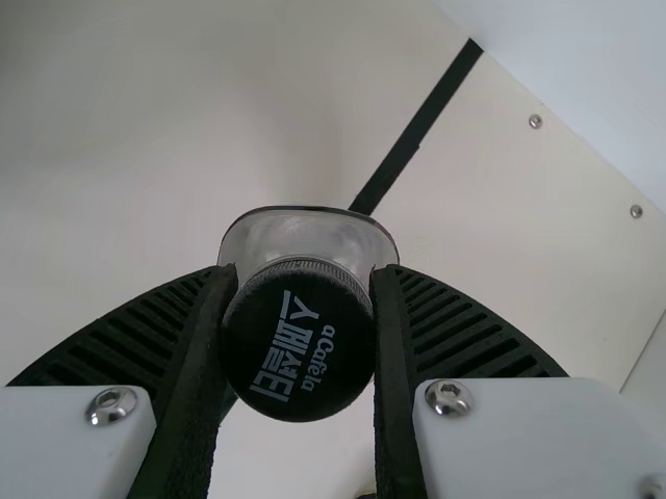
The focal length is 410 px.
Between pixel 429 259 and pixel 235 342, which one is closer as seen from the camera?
pixel 235 342

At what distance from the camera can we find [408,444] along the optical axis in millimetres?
62

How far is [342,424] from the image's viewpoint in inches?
13.28

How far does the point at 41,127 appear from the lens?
299 millimetres

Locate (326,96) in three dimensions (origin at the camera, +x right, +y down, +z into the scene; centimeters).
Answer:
(-0.6, -12.9, 34.3)

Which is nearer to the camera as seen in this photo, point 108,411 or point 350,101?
point 108,411

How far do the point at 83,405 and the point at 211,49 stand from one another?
32.8 cm

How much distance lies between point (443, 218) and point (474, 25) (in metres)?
0.173

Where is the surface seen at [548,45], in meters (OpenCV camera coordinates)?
(0.177, -0.167, 0.332)

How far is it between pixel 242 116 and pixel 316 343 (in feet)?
0.903

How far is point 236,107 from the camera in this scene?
0.328 m

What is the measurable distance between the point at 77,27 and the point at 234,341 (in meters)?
0.331

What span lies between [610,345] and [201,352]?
0.435 metres

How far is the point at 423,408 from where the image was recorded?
0.204 ft

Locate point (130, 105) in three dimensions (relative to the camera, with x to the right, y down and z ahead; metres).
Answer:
(-0.156, -0.111, 0.312)

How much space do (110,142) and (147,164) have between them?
0.101 feet

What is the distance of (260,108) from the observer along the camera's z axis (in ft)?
1.089

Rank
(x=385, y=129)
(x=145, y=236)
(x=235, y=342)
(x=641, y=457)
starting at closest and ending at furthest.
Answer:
(x=641, y=457) → (x=235, y=342) → (x=145, y=236) → (x=385, y=129)

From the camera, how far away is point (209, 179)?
322 mm

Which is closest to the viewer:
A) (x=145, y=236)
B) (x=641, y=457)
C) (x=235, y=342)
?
(x=641, y=457)

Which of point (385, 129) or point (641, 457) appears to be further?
point (385, 129)

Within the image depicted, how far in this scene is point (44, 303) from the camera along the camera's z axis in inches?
11.64

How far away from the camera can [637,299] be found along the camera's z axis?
15.78 inches
